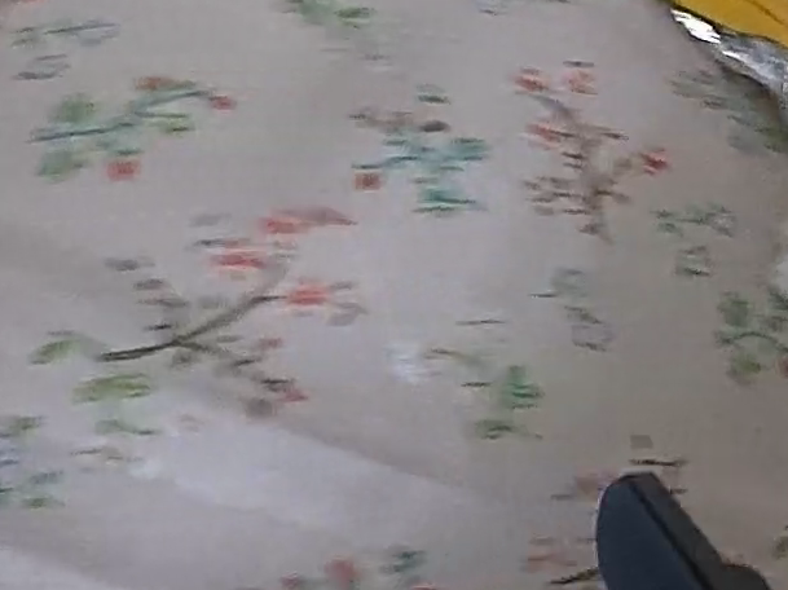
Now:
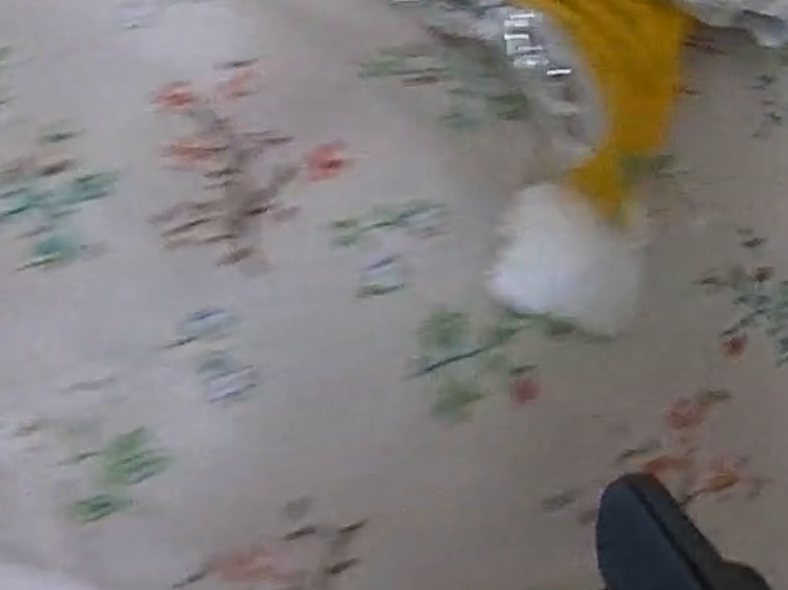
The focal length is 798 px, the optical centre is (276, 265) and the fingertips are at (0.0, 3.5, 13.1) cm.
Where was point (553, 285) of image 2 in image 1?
out of view
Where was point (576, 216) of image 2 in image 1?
out of view
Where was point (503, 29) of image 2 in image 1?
[781, 75]
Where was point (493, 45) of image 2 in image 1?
[769, 88]
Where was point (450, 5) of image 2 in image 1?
[737, 46]
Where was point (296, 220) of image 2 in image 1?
[631, 206]
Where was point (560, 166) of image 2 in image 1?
out of view
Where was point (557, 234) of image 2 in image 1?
out of view
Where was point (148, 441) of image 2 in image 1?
[531, 376]
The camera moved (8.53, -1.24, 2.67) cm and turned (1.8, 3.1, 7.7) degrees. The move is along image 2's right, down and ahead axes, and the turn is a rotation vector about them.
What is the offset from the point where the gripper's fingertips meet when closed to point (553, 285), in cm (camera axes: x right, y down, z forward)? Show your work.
Same point in image 1: out of view, so can't triangulate
Depth ~ 18.2 cm
Right of the camera ~ 6.6 cm
Down from the camera ~ 0.5 cm
Offset = (right, down, depth) - fingertips = (6.6, 0.5, 18.2) - (0.0, 3.5, 13.1) = (6.6, -3.0, 5.1) cm
Would the fingertips close on that exact spot? no
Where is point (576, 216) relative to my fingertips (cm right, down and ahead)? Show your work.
Same point in image 1: out of view, so can't triangulate
Depth ~ 18.0 cm
Right of the camera ~ 7.1 cm
Down from the camera ~ -1.2 cm
Offset = (right, down, depth) - fingertips = (7.1, -1.2, 18.0) - (0.0, 3.5, 13.1) = (7.1, -4.7, 4.9) cm
Would the fingertips close on that exact spot? no
